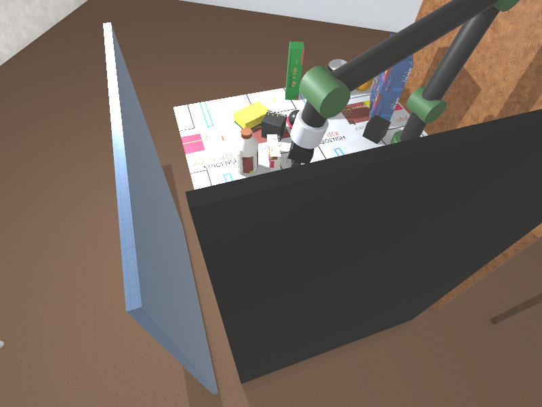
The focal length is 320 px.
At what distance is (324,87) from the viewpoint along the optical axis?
1.972 feet

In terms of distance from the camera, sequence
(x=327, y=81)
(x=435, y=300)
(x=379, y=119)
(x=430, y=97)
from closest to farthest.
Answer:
(x=327, y=81)
(x=430, y=97)
(x=379, y=119)
(x=435, y=300)

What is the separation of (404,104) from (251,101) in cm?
65.8

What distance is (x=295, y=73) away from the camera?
107.8 cm

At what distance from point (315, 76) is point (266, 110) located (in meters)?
0.46

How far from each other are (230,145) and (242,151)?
0.17 m

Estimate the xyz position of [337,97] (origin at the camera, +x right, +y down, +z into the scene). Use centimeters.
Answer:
(12.6, -20.2, 61.3)

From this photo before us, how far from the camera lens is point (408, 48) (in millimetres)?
640

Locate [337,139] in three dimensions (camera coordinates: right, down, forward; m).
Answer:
(0.216, -0.210, 1.051)

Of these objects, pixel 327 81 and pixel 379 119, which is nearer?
pixel 327 81

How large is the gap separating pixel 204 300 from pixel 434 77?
1252mm

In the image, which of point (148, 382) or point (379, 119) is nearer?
point (379, 119)

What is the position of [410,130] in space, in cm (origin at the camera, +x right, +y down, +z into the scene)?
(41.7, -21.8, 96.1)

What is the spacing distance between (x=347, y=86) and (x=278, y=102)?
0.56 m

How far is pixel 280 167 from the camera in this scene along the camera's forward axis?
3.105 ft

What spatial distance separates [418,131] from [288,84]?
45.3 centimetres

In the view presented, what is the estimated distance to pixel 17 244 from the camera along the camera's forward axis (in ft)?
5.31

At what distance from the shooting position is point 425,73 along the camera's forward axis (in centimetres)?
118.9

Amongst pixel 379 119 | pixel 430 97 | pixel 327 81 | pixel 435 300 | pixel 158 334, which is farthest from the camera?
pixel 435 300

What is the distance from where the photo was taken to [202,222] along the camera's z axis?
0.32 m

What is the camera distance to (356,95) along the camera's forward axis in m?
1.19

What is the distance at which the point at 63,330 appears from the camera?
138.7cm
